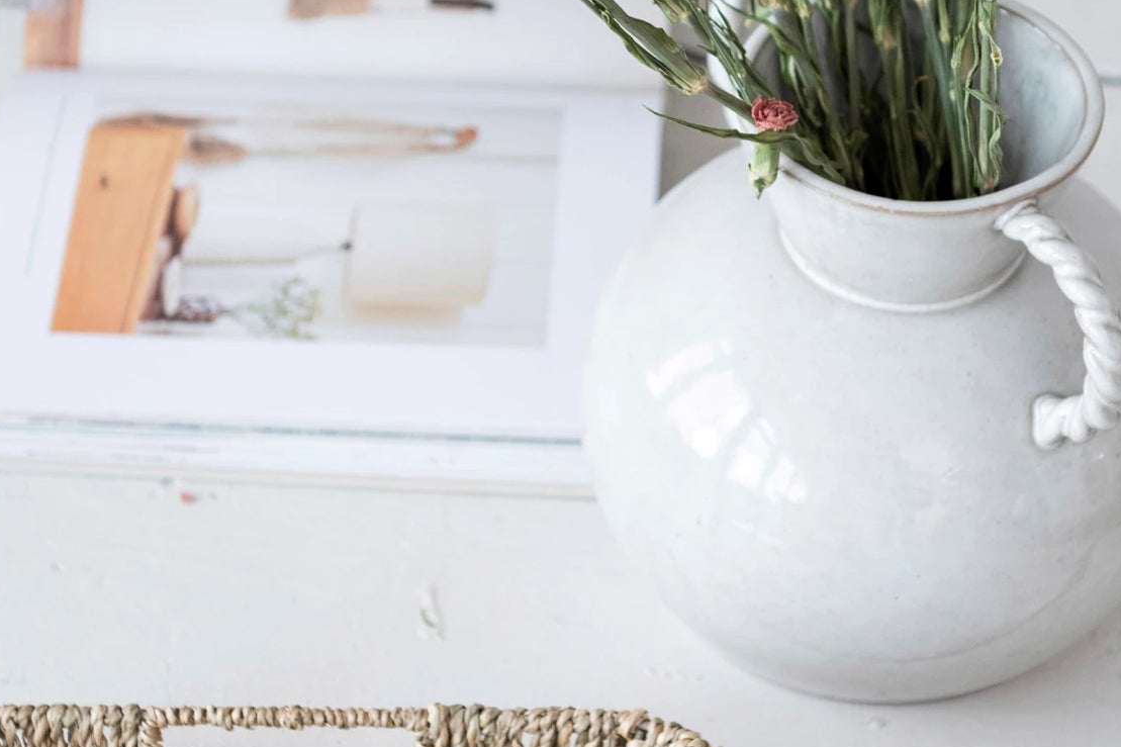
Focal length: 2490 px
Determine the distance from the vase rim at (1015, 188) to pixel (694, 279). -> 13.7 cm
Taking depth into account, what's the distance between the stoneware vase at (897, 409) and pixel (740, 559)? -> 8.0 cm
Estimate how far from the lens the vase rim is. -> 80.7 cm
Farther one, pixel (217, 143) or the stoneware vase at (897, 409)? -> pixel (217, 143)
What's the range from the camera to pixel (740, 559)? -> 86.9 cm
distance camera pixel (1026, 287) -> 86.4 cm
Find out if pixel (694, 279) is farther than 60 cm from the camera
True or false? -> true
